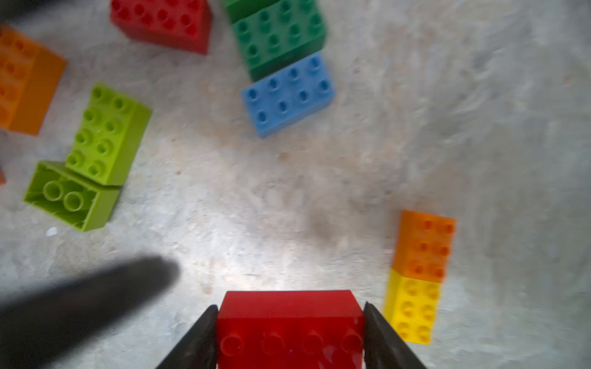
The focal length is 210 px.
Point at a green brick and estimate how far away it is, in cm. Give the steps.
Location: (115, 117)
Opposite edges: (91, 179), (124, 95)
Span in pixels = sqrt((124 - 91)**2 + (179 - 95)**2) = 90 px
Physical span ~ 6.2 cm
Depth = focal length * physical span / span in pixels = 210 * 6.2 / 90 = 14.5 cm
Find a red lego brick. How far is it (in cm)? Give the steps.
Location: (286, 329)
Opposite edges: (216, 329), (363, 329)
Span in pixels = 363 - 216 = 147 px
Physical span ~ 5.6 cm
Depth = focal length * physical span / span in pixels = 210 * 5.6 / 147 = 8.0 cm
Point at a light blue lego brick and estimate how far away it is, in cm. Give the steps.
Location: (296, 91)
Opposite edges: (249, 115), (329, 75)
Span in pixels = sqrt((329 - 249)**2 + (115 - 75)**2) = 89 px
Physical span ~ 6.4 cm
Depth = focal length * physical span / span in pixels = 210 * 6.4 / 89 = 15.1 cm
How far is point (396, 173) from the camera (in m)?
0.173
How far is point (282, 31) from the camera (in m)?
0.150
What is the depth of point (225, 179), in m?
0.172
